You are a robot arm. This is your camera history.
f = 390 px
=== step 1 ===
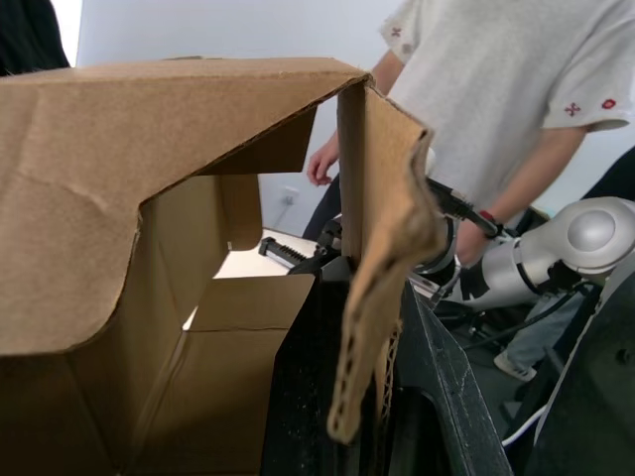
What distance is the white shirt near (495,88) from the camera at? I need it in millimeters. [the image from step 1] Roughly 787 mm.
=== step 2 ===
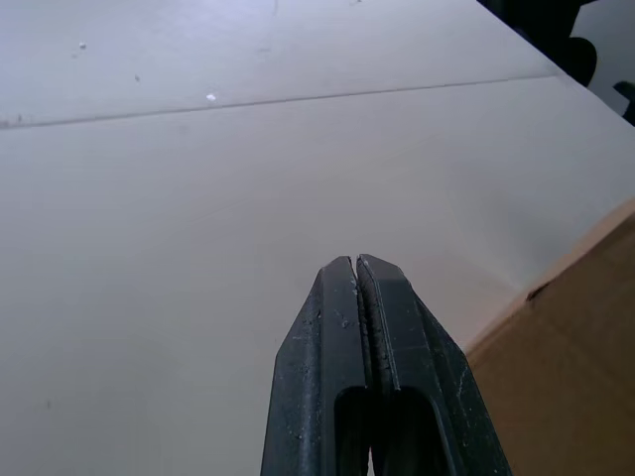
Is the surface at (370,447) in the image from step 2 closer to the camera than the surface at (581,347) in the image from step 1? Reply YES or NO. YES.
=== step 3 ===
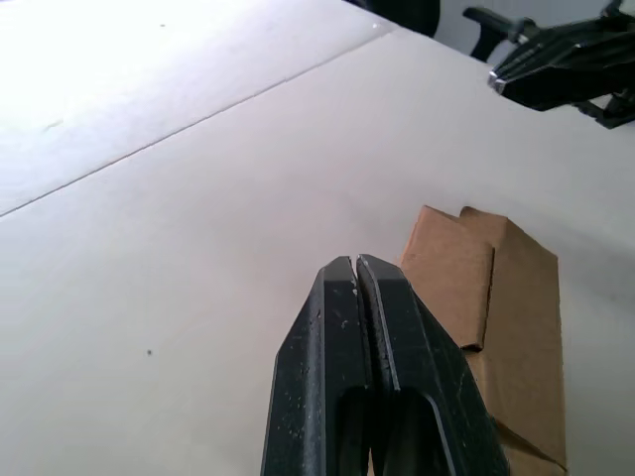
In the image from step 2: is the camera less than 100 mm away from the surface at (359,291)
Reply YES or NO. YES.
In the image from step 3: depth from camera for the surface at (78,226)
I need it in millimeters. Roughly 211 mm.
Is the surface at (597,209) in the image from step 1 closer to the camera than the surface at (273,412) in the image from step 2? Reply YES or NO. NO.
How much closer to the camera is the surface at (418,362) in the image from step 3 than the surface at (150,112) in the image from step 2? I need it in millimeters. 167 mm.
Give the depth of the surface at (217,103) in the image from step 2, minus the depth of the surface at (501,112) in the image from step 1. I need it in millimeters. -550 mm.
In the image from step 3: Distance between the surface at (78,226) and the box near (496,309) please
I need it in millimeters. Roughly 209 mm.
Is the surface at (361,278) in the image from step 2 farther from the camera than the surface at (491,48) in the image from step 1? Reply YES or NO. NO.
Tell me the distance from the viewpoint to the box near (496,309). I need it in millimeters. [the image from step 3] Roughly 136 mm.
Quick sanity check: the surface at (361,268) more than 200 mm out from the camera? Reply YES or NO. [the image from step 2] NO.
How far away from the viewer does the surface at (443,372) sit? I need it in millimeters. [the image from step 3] Roughly 60 mm.
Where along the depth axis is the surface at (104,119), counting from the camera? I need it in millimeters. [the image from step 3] Roughly 272 mm.
